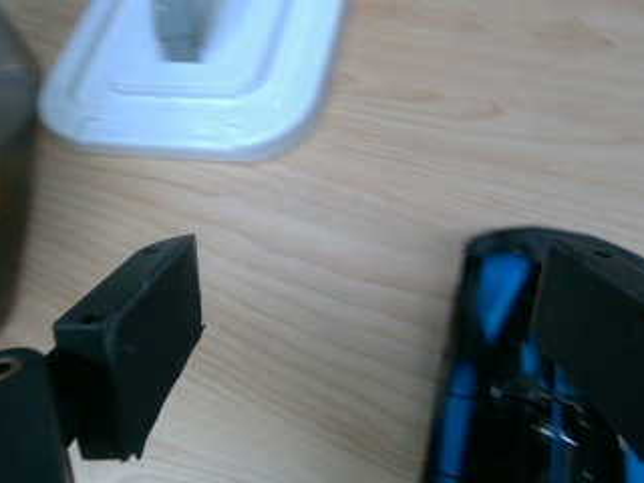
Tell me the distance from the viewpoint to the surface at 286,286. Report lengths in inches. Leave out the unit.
7.7
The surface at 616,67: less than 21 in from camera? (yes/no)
Yes
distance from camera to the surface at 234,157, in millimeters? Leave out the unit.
229
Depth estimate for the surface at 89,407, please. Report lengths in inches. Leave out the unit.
2.6
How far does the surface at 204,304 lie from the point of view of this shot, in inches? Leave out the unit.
7.8
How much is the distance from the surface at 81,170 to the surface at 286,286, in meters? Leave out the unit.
0.139
